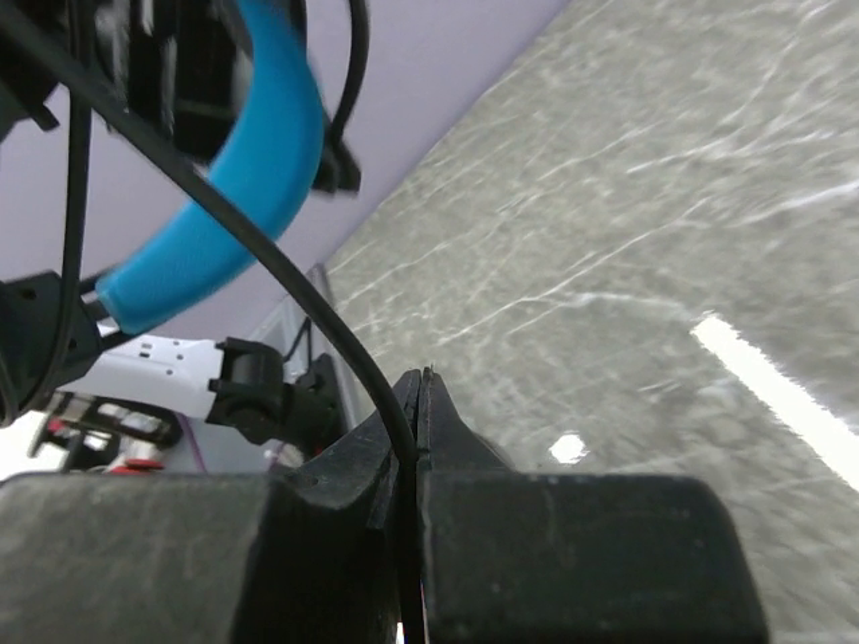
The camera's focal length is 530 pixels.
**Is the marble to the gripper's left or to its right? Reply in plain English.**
Pretty sure it's right.

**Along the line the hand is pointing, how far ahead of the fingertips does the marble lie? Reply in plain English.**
Around 24.0 centimeters forward.

